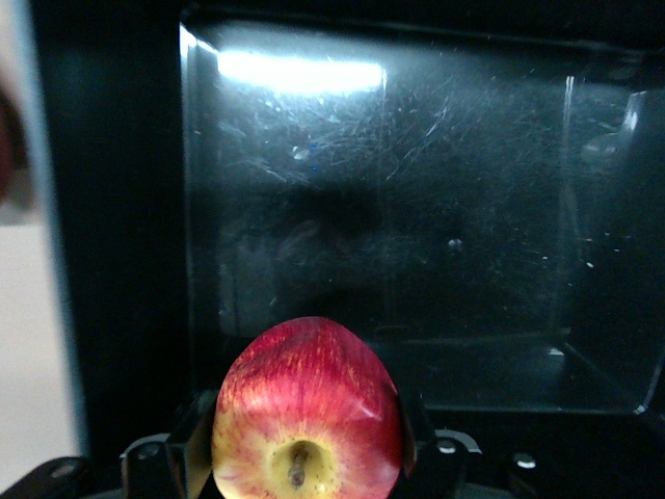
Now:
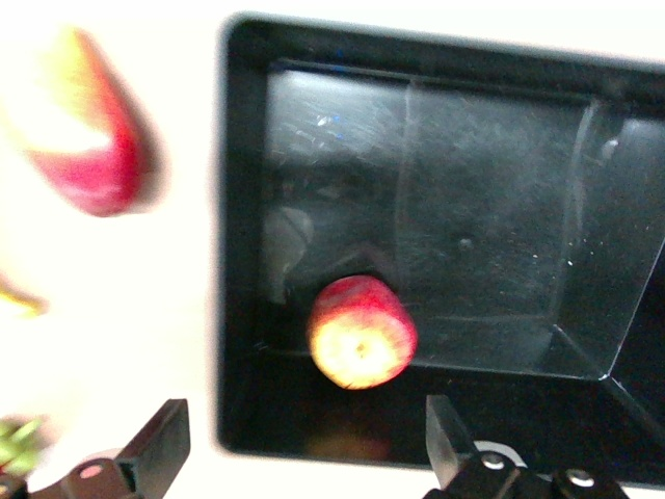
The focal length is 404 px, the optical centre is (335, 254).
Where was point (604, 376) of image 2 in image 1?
[640, 408]
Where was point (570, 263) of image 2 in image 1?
[591, 265]
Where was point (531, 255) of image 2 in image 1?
[540, 256]
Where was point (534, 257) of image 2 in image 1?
[544, 259]
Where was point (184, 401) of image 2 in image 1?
moved
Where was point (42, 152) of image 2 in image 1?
out of view
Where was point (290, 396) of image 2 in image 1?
hidden
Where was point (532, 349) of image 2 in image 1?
[547, 379]
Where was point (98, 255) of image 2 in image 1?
out of view
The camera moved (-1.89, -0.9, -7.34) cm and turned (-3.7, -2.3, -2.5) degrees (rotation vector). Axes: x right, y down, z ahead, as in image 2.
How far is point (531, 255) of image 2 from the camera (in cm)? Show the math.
In image 1: (540, 256)
Lens distortion: small
Without the rotation = (540, 256) rotated by (3.7, 2.3, 2.5) degrees = (561, 239)
Parallax in x = 561 - 531 = 30 px
Pixels from centre = 561 - 335 = 226 px
Depth = (focal length * move right - pixels from centre * move ahead) / parallax = (404 * (-1.89) - 226 * (-7.34)) / 30 = (-763.56 - (-1658.84)) / 30 = 895.28 / 30 = 29.8 cm
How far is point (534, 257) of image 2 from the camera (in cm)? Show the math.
In image 1: (544, 259)
Lens distortion: small
Without the rotation = (544, 259) rotated by (3.7, 2.3, 2.5) degrees = (565, 242)
Parallax in x = 565 - 534 = 31 px
Pixels from centre = 565 - 335 = 230 px
Depth = (focal length * move right - pixels from centre * move ahead) / parallax = (404 * (-1.89) - 230 * (-7.34)) / 31 = (-763.56 - (-1688.2)) / 31 = 924.64 / 31 = 29.8 cm
